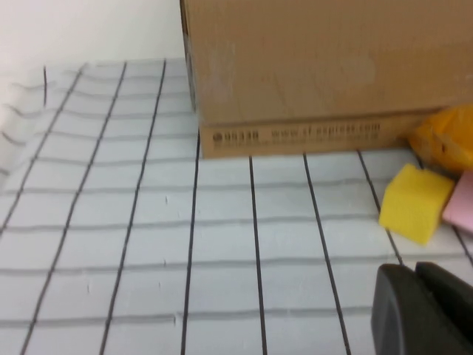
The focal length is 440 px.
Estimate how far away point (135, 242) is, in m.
0.341
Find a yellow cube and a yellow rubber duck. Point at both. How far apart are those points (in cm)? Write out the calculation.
Yellow cube: at (417, 194), depth ≈ 31.4 cm
Yellow rubber duck: at (442, 140), depth ≈ 34.1 cm
Gap in the image plane ≈ 4.9 cm
Depth gap = 34.1 − 31.4 = 2.7 cm
Distance = √(gap in the image plane² + depth gap²) = √(4.9² + 2.7²) = 5.6 cm
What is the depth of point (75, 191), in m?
0.391
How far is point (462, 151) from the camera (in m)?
0.316
